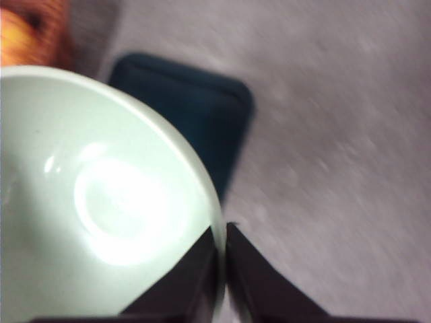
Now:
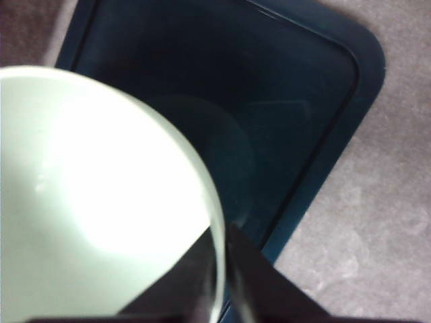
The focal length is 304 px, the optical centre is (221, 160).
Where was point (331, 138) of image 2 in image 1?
[240, 140]
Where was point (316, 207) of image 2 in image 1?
[239, 180]
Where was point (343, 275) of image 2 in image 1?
[261, 219]
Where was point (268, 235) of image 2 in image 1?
hidden
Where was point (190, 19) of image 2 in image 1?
[164, 93]
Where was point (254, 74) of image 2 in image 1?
[198, 114]
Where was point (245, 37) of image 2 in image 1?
[192, 98]
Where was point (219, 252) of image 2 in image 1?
moved
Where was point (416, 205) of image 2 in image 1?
[291, 170]
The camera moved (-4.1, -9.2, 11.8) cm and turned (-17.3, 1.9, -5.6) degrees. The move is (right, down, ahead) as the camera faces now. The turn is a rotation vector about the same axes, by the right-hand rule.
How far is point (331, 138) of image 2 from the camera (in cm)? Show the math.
In image 1: (240, 140)
Lens distortion: small
Corrected for the turn = (240, 140) rotated by (17.3, -1.9, 5.6) degrees = (237, 45)
Shift in x = 237 - 331 = -94 px
Pixels from centre = 237 - 221 = 16 px
Depth = (focal length * move right - pixels from centre * move ahead) / shift = (304 * (-4.1) - 16 * 11.8) / (-94) = (-1246.4 - 188.8) / (-94) = -1435.2 / (-94) = 15.3 cm
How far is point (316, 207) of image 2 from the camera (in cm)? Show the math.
In image 1: (239, 180)
Lens distortion: small
Corrected for the turn = (239, 180) rotated by (17.3, -1.9, 5.6) degrees = (232, 88)
Shift in y = 88 - 207 = -119 px
Pixels from centre = 88 - 160 = -72 px
Depth = (focal length * move down - pixels from centre * move ahead) / shift = (304 * (-9.2) - (-72) * 11.8) / (-119) = (-2796.8 - (-849.6)) / (-119) = -1947.2 / (-119) = 16.4 cm
